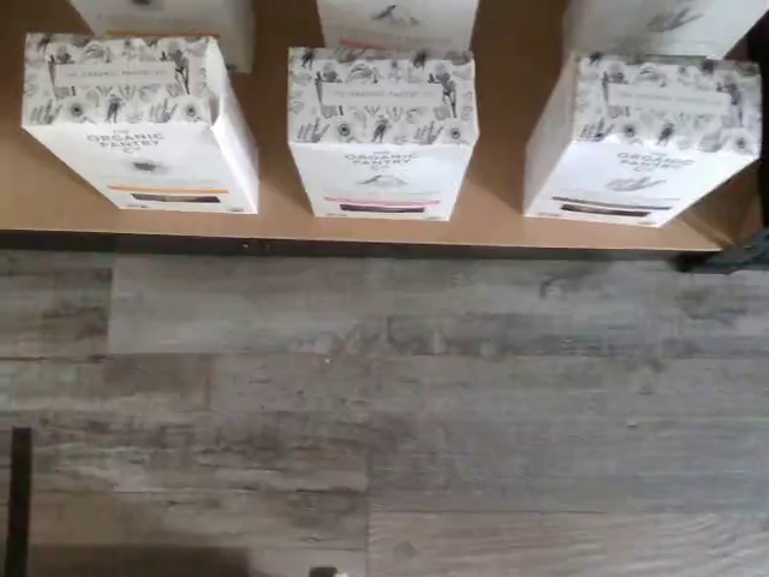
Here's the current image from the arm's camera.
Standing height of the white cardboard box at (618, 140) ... 18.7 centimeters
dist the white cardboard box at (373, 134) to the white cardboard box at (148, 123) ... 14.2 centimeters
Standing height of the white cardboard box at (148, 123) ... 19.1 centimeters
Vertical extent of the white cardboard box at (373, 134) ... 18.7 centimeters
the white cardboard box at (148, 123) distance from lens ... 46.0 centimeters
